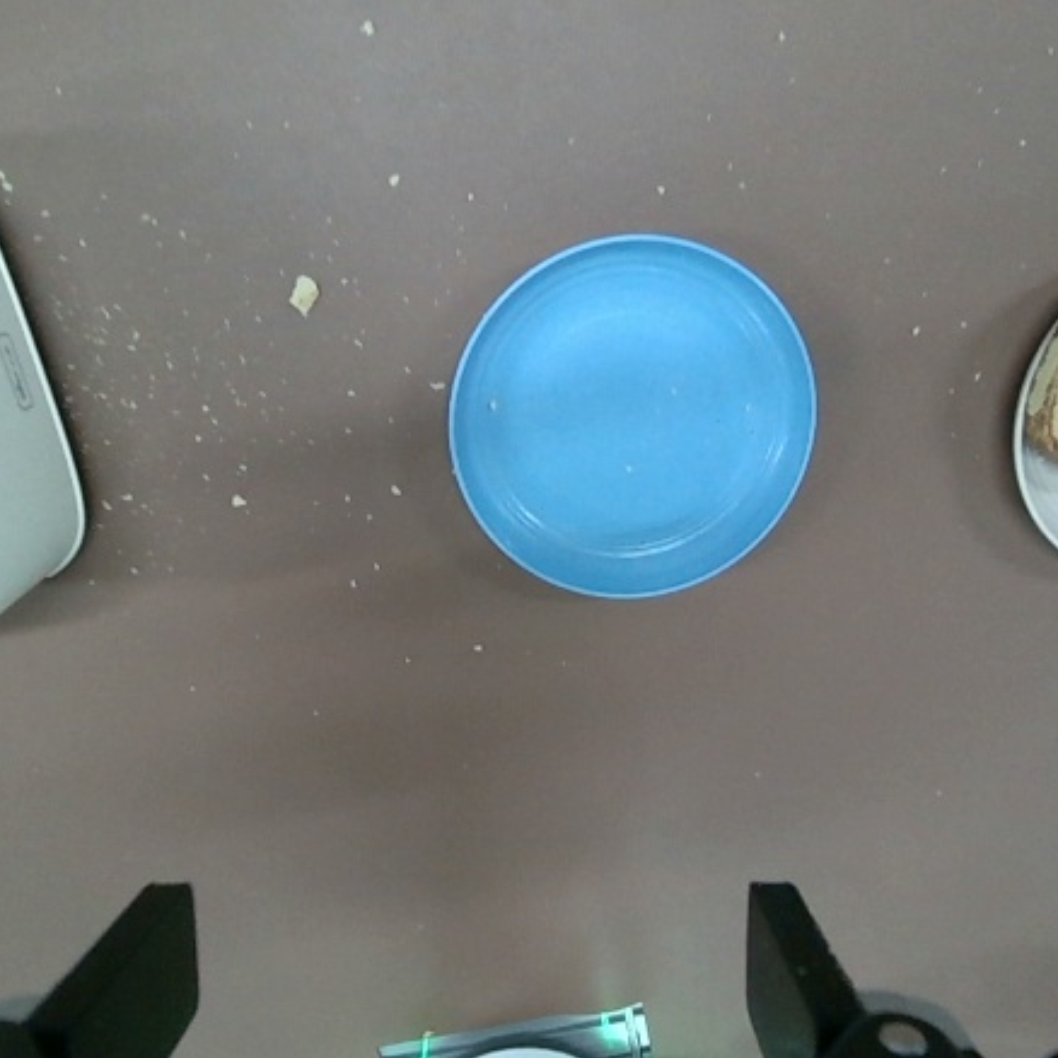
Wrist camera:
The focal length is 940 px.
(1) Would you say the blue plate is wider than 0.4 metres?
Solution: no
